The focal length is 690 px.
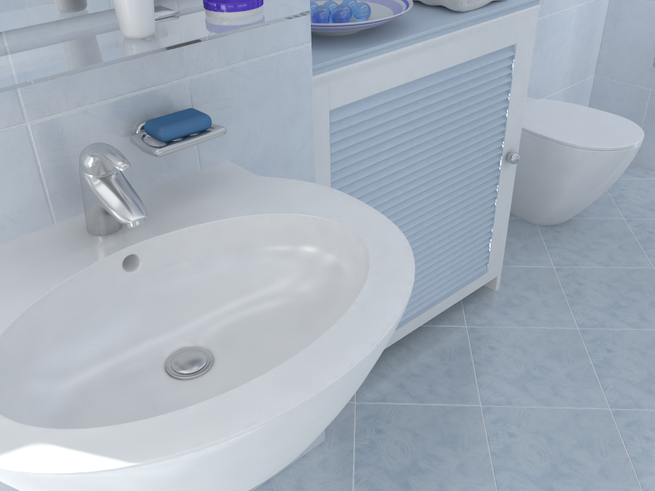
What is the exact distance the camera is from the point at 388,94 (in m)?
1.55

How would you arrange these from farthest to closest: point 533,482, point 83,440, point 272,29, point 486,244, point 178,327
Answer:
point 486,244 → point 533,482 → point 272,29 → point 178,327 → point 83,440

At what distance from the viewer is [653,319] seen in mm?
2122

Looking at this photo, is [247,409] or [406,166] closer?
[247,409]

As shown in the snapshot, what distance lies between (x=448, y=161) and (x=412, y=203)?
15 centimetres

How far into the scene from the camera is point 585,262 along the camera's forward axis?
2391 millimetres

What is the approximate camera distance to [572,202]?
2.45 m

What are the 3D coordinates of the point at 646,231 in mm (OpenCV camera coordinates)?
(1171, -51, 2555)

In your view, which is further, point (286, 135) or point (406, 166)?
point (406, 166)

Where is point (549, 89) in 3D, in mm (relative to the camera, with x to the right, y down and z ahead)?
(889, -627, 2798)

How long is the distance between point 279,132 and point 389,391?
0.92m

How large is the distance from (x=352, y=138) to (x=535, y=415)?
0.88m

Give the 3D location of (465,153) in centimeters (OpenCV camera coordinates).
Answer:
(36, -24, 184)

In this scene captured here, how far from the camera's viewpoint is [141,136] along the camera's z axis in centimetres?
102

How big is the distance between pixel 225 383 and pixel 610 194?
7.58 feet

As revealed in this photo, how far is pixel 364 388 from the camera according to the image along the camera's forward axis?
1894mm

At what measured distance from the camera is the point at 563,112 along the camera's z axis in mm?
2535

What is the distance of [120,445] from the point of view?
0.65 m

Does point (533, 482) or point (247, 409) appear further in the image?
point (533, 482)

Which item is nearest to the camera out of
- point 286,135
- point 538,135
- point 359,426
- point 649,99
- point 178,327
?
point 178,327

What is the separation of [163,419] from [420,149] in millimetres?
1163

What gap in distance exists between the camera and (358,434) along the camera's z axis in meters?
1.75

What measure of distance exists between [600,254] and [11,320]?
6.86 feet
